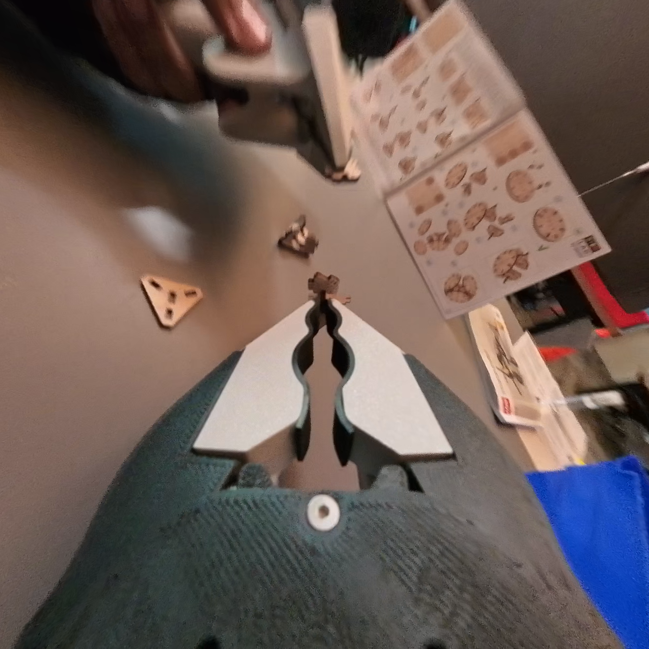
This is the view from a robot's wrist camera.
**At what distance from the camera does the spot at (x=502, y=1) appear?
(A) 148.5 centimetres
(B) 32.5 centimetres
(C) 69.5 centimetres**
(B)

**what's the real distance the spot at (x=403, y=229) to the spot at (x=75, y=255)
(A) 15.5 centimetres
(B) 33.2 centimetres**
(B)

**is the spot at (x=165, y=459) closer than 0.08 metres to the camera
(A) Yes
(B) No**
(A)

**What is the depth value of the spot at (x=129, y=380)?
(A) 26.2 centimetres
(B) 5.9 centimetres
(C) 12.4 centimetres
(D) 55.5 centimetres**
(C)

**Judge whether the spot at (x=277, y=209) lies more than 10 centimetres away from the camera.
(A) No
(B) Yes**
(B)

